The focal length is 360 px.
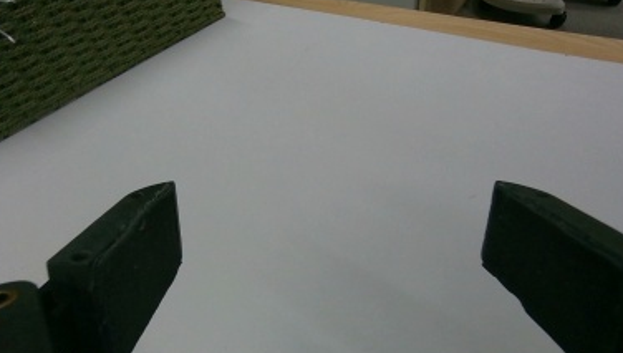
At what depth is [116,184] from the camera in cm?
29.3

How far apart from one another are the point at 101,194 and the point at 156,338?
0.143 metres

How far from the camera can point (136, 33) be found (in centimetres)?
42.7

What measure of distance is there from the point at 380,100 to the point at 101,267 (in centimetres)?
30.6

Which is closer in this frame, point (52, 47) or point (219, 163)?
point (219, 163)

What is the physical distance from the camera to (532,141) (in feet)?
0.915

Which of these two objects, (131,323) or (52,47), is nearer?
(131,323)

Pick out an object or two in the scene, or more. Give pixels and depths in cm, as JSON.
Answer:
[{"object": "olive-green wicker basket", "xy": [72, 52], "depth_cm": 37.8}]

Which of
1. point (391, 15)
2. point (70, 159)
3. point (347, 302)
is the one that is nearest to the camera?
point (347, 302)

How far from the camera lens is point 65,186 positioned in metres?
0.299

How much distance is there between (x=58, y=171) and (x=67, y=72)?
0.134 meters

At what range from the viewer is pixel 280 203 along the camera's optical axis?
0.263m

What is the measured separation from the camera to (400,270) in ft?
0.710

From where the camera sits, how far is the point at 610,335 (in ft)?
0.221

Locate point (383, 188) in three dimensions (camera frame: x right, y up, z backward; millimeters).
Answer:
(52, -8, -262)

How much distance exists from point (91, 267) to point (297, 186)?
0.704 feet

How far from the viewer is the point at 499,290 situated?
0.202 m

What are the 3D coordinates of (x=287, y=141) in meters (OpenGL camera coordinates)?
(-0.021, 0.030, -0.309)
